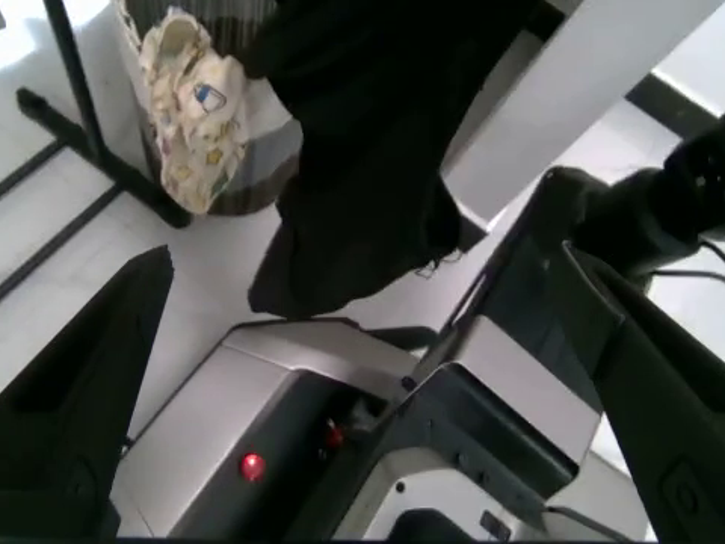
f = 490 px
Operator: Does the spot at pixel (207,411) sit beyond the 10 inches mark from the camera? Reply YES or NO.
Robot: YES.
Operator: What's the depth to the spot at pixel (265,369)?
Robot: 23.2 inches from the camera.
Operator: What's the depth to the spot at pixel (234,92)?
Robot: Close to 20.1 inches.
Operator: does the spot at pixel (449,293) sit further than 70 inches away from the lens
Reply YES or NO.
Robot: NO.
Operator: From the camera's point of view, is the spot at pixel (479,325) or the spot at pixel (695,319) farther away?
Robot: The spot at pixel (695,319) sits farther back.
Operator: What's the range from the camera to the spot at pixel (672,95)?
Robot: 58.7 inches.
